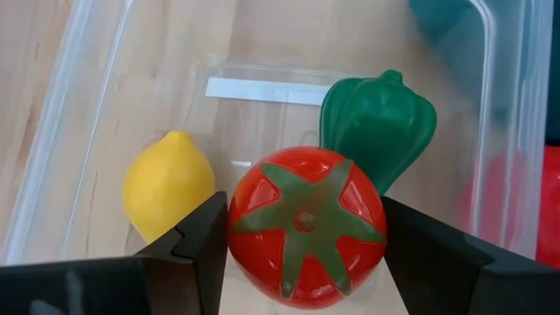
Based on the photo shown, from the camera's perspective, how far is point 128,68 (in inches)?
7.42

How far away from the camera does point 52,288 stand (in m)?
0.04

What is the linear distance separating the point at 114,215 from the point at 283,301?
0.14m

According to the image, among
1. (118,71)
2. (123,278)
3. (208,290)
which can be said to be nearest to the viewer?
(123,278)

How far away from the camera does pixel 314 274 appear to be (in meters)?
0.08

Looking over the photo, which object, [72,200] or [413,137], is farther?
[72,200]

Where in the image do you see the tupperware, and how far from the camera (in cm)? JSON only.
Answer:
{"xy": [502, 104], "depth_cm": 8.9}

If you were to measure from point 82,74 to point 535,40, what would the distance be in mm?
239

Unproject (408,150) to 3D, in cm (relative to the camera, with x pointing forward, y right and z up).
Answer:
(11.6, 5.3, 0.3)

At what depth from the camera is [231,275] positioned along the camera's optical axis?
6.25 inches

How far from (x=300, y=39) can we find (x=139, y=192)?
123 millimetres

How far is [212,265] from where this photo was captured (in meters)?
0.07

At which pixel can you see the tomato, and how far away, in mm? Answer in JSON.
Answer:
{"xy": [305, 222], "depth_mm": 82}

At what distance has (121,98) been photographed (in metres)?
0.19

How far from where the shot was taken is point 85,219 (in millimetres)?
178

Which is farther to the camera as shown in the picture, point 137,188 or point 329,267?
point 137,188

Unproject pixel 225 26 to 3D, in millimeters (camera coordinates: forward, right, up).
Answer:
(181, -34, 84)

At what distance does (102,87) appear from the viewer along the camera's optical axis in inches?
7.47
